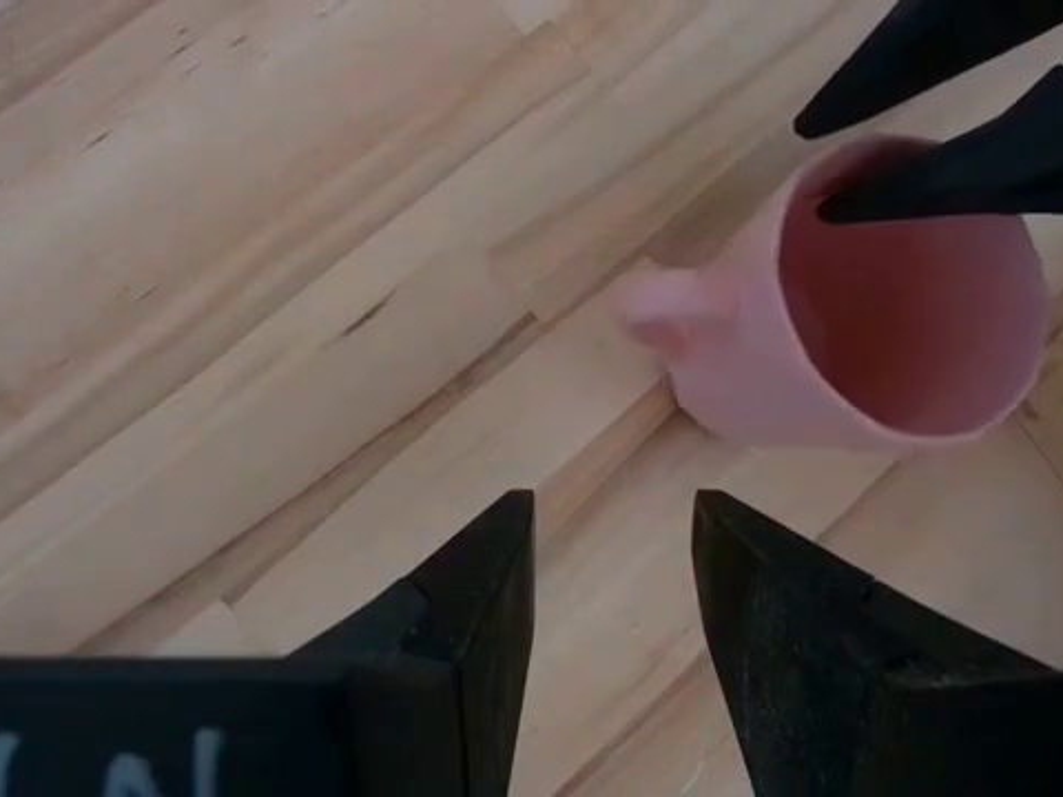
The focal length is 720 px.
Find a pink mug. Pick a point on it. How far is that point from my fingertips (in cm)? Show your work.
Where the fingertips would meet: pixel (627, 531), depth: about 11.0 cm
Pink mug: pixel (902, 302), depth: about 23.9 cm
Forward = object depth - fingertip depth = 23.9 - 11.0 = 12.9 cm
Right of the fingertips: about 10.4 cm
Down from the fingertips: about -5.4 cm
Distance = sqrt(forward^2 + right^2 + down^2) = sqrt(12.9^2 + 10.4^2 + (-5.4)^2) = 17.4 cm
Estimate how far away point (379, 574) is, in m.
0.266
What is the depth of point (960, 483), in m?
0.308
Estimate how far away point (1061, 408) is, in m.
0.292
